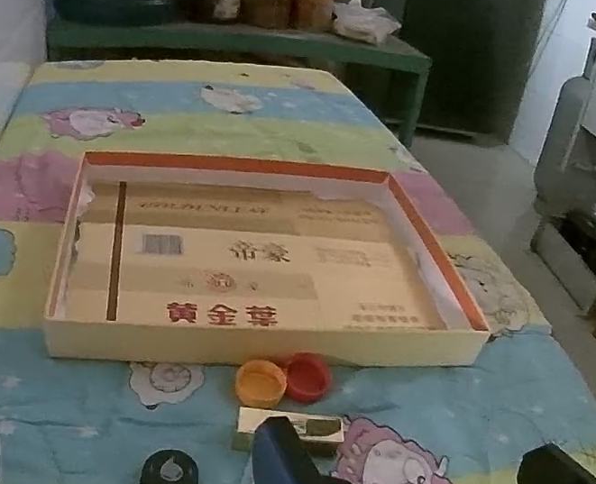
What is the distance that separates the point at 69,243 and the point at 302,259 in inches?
7.14

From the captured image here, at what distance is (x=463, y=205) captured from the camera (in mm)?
1875

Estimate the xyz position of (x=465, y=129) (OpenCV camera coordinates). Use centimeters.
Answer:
(79.6, -51.1, 245.0)

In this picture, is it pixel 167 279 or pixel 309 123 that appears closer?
pixel 167 279

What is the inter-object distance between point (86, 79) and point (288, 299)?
523 millimetres

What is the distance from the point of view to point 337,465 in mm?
298

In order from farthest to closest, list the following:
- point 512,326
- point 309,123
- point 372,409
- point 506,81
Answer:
point 506,81 > point 309,123 > point 512,326 > point 372,409

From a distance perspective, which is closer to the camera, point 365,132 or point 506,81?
point 365,132

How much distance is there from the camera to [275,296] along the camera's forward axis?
40.2 cm

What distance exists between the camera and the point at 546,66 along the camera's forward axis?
7.351 feet

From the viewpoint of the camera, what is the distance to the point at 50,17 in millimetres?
946

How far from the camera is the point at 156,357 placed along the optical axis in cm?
32.4

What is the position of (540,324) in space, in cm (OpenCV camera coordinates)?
(22.0, 6.6, 45.6)

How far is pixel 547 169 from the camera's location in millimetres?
1805

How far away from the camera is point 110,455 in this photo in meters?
0.26

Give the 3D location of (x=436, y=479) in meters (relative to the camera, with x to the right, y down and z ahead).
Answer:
(0.090, 0.135, 0.302)

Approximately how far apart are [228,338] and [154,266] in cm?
10.2

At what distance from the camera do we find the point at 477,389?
37.3 cm

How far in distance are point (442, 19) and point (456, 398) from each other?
6.777 feet

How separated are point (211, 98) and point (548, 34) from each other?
6.844ft

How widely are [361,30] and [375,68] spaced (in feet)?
4.01

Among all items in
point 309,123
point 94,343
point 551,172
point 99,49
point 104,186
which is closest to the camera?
point 94,343

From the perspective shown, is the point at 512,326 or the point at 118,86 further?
the point at 118,86
